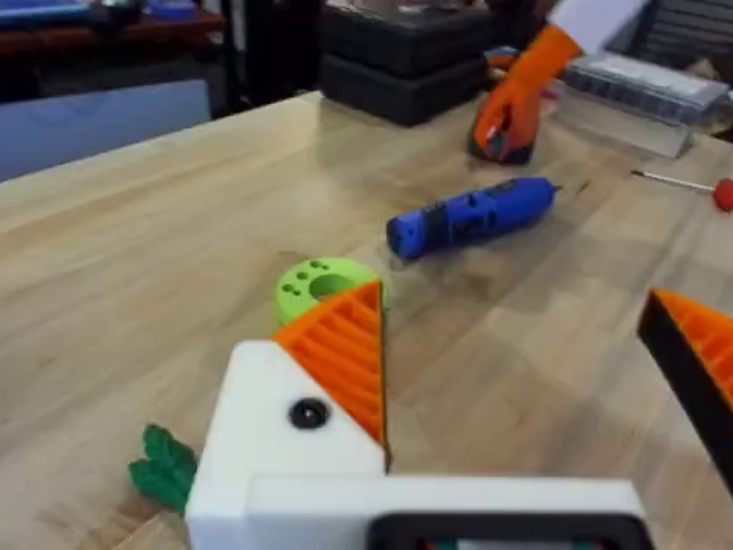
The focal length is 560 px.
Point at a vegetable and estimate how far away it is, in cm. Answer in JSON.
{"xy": [165, 462], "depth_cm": 29.8}
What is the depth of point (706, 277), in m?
0.546
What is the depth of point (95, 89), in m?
1.505
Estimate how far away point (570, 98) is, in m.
0.827
